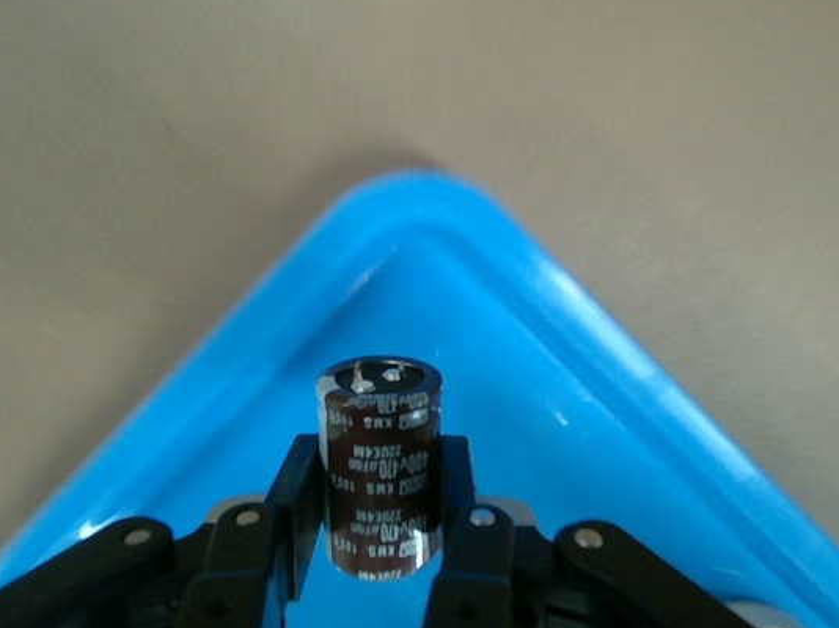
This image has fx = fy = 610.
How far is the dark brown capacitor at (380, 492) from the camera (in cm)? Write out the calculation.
Actual span ≈ 5.4 cm
Opposite edges: (380, 357), (380, 580)
Span in pixels = 580 - 357 = 223 px
Distance = focal length * actual span / span in pixels = 610 * 5.4 / 223 = 14.8 cm
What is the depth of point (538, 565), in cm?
11.0
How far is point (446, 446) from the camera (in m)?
0.153
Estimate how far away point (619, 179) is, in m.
0.207
